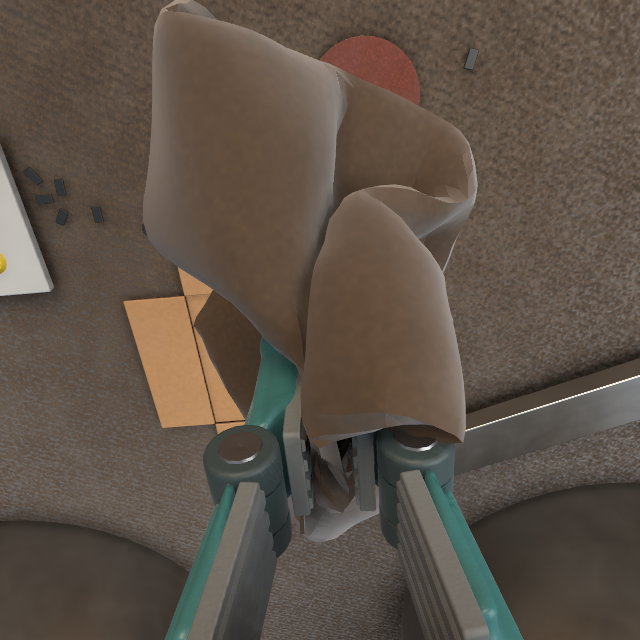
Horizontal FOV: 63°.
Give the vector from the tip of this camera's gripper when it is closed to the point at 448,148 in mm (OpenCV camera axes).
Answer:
(33, -66, 7)

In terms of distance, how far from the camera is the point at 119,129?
43.0 cm

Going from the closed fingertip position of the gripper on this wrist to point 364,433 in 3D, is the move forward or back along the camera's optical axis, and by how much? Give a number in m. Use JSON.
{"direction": "back", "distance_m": 0.038}

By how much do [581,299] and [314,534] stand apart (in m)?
0.449

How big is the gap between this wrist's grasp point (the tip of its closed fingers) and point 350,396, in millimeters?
43

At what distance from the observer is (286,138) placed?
4.38 inches

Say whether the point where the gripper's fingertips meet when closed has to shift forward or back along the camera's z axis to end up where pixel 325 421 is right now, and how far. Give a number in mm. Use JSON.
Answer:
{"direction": "back", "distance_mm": 39}

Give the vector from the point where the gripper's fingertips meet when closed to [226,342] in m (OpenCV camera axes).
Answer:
(-0.041, -0.009, 0.081)

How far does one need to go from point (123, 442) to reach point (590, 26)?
60.1cm

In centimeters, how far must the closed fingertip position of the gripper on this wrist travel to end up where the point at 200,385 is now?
43.9

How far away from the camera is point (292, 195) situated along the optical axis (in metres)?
0.111

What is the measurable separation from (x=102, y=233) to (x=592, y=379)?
0.503 metres

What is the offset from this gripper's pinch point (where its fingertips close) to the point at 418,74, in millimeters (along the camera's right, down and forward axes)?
(76, -214, 278)

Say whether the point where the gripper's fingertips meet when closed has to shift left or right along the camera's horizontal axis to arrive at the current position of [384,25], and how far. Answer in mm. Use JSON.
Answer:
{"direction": "right", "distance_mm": 47}

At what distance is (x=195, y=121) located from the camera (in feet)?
0.361

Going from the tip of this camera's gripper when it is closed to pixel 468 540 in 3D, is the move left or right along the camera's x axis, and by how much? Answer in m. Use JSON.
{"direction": "right", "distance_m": 0.023}

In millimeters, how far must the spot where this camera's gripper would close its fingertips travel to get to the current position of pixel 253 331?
85

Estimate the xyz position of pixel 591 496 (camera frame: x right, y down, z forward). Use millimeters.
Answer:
(325, 211, 622)

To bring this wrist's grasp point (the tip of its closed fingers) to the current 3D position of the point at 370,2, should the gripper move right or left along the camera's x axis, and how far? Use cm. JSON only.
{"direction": "right", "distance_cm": 3.6}

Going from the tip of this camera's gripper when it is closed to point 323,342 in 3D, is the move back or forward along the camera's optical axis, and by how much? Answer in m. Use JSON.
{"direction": "back", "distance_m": 0.036}
